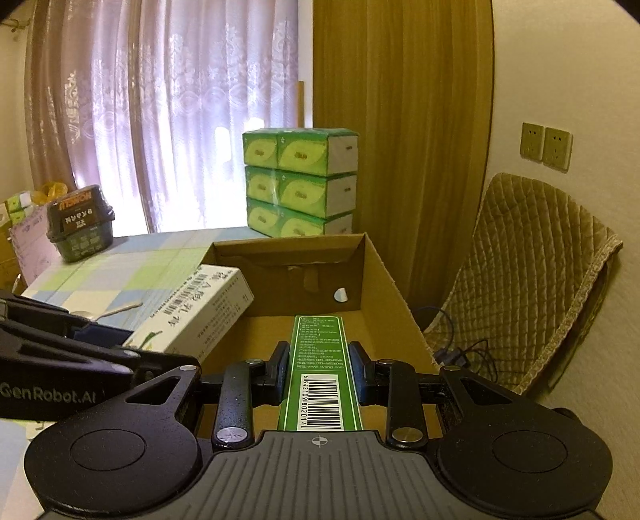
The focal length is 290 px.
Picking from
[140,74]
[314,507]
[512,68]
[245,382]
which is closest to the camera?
[314,507]

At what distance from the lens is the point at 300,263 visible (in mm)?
412

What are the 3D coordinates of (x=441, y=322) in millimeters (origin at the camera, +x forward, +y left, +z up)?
(874, -384, -142)

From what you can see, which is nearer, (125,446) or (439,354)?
(125,446)

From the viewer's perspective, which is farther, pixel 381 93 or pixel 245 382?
pixel 381 93

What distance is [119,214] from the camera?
4.808 feet

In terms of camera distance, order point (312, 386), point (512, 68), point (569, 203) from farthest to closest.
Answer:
point (512, 68) > point (569, 203) > point (312, 386)

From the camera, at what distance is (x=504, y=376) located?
57.6 centimetres

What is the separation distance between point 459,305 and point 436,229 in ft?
0.774

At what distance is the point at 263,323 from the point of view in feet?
1.453

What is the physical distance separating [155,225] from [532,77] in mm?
1842

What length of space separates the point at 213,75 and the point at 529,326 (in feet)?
5.453

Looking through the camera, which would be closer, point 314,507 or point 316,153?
point 314,507

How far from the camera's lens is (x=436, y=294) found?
0.973 m

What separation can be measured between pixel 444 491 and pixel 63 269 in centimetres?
89.8

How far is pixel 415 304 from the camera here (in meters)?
0.982

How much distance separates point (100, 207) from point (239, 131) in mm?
967

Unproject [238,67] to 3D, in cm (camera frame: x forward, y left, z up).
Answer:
(120.6, 40.7, 106.1)

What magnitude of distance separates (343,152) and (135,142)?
136.6 cm

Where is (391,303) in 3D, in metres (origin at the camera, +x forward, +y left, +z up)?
(0.302, -0.075, -0.027)

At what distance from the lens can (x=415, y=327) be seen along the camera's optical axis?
236 mm

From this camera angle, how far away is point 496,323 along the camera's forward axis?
2.084 feet

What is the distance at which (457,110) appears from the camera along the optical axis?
656 mm
